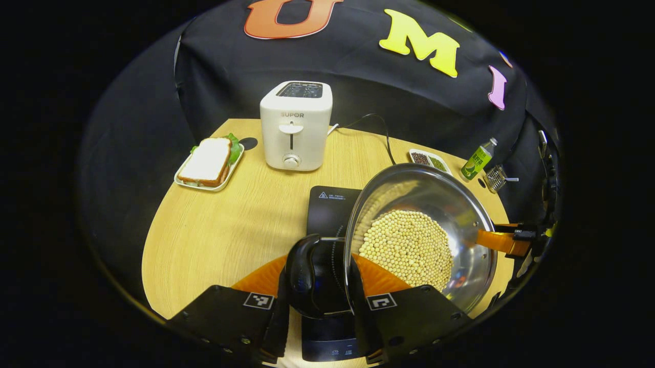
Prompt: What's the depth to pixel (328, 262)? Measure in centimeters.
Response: About 15.9 centimeters.

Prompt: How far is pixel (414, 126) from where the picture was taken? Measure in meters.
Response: About 0.542 meters.

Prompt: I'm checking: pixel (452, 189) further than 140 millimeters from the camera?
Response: Yes.

